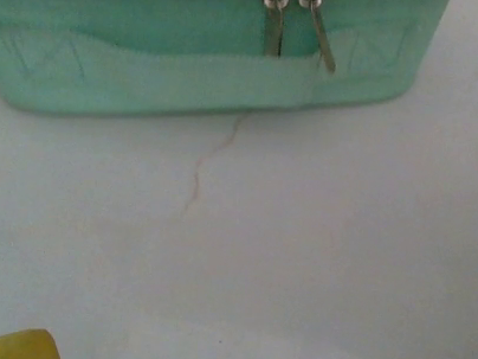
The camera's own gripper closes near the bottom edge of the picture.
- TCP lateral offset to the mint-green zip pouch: left by 41 mm
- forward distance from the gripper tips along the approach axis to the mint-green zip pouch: 136 mm
